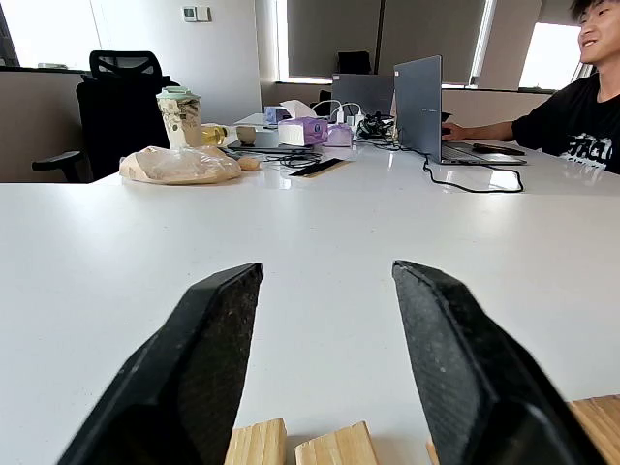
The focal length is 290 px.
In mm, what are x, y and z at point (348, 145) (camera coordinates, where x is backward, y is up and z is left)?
(-1025, 367, -105)

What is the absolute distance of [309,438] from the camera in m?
0.160

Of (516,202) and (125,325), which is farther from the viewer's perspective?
(516,202)

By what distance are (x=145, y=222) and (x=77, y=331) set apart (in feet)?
0.734

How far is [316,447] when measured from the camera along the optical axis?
13.8 cm

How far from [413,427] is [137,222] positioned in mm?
417

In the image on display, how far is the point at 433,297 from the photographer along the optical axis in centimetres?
7.0

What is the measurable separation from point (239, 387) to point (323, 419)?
112 mm

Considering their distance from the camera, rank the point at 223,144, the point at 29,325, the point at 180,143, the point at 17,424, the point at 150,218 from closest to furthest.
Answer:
the point at 17,424
the point at 29,325
the point at 150,218
the point at 180,143
the point at 223,144

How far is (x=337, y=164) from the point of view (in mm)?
807

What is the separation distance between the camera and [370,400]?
18.4 centimetres

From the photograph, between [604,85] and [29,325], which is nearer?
[29,325]

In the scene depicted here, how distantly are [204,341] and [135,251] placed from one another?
0.337m

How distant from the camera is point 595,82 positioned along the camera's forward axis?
862 mm

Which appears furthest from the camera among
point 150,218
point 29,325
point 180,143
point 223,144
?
point 223,144

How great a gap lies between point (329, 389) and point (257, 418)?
1.87 inches

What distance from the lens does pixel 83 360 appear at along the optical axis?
20.0cm

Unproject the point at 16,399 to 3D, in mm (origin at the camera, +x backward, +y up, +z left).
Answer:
(-170, -88, 179)

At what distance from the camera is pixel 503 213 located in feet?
1.630

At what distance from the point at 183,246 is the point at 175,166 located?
28.3 cm

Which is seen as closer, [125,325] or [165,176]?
[125,325]

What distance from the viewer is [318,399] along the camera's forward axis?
18.3 cm

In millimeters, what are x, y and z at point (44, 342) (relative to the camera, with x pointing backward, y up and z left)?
(-212, -66, 199)
